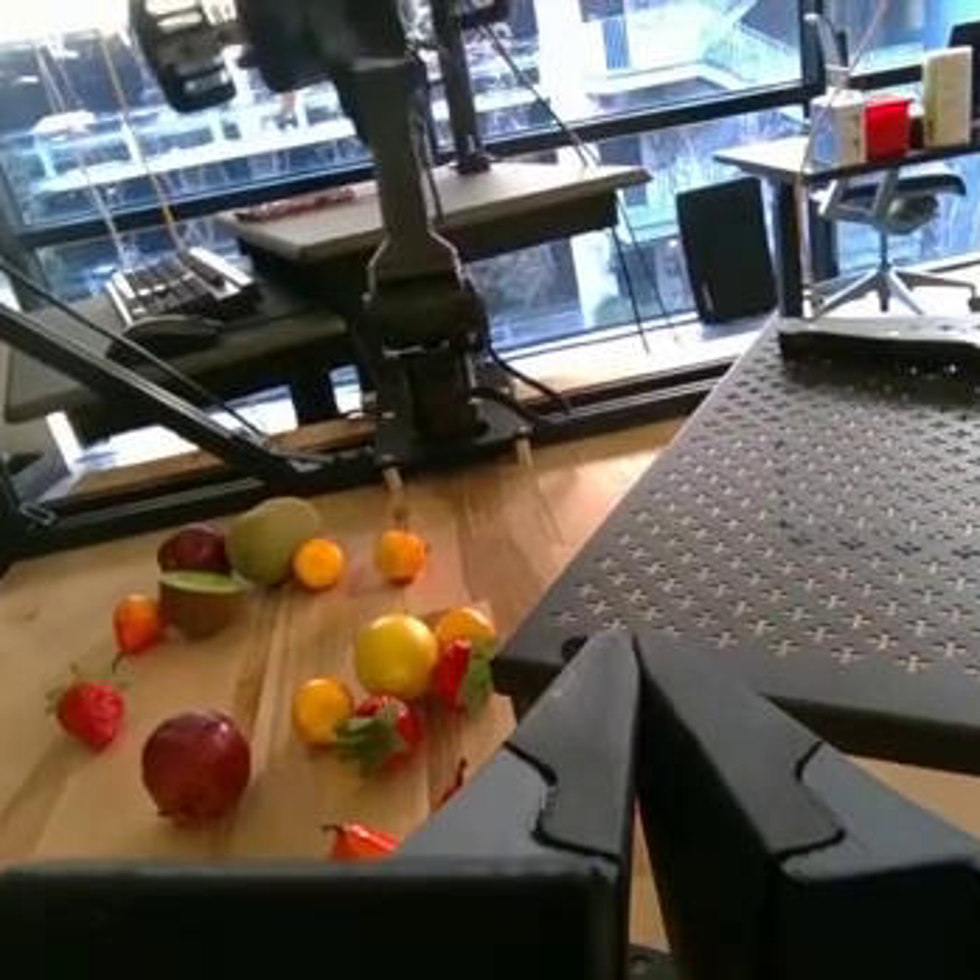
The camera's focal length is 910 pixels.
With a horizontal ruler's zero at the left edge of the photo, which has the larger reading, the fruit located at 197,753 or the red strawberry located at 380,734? The red strawberry.
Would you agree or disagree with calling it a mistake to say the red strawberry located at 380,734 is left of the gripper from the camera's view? Disagree.
